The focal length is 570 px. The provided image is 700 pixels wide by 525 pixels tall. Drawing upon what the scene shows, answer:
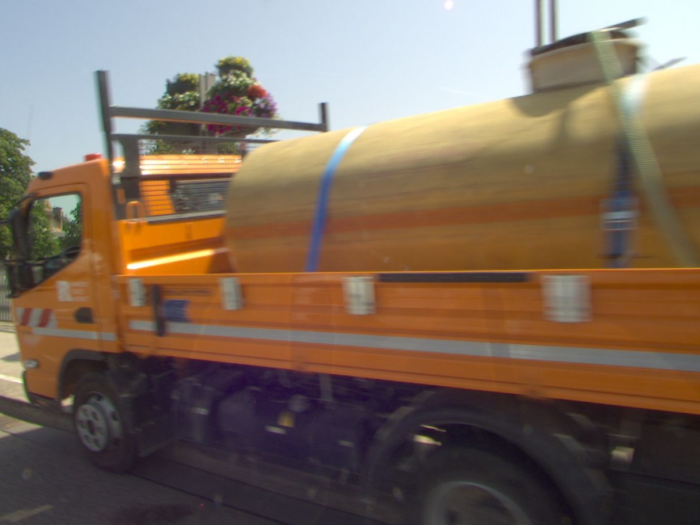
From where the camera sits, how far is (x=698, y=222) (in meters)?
2.15

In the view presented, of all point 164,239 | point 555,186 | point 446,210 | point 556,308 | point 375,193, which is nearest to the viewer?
point 556,308

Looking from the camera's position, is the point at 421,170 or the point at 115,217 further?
the point at 115,217

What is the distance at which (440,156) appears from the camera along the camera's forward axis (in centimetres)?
269

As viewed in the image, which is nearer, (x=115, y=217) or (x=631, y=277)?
(x=631, y=277)

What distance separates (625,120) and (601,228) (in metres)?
0.42

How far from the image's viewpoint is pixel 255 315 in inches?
105

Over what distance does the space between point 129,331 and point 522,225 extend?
2288 mm

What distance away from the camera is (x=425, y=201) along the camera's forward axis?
265 centimetres

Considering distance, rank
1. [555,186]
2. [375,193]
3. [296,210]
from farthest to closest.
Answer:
[296,210], [375,193], [555,186]

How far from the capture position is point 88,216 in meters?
3.65

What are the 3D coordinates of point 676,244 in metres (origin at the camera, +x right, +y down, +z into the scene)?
(1.20, -0.07, 2.16)

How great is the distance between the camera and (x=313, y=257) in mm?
2867

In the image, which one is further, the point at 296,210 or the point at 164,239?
the point at 164,239

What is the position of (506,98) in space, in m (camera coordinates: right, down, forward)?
(0.78, -0.79, 2.88)

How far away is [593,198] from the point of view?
7.51 feet

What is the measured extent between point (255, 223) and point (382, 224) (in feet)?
2.63

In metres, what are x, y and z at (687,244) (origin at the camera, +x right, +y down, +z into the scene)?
(1.24, -0.06, 2.16)

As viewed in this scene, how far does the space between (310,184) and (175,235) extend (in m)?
1.10

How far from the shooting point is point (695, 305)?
1.78m

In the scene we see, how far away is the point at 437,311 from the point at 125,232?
6.55ft

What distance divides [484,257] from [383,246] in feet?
1.62

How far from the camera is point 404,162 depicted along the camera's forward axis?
2.78 meters
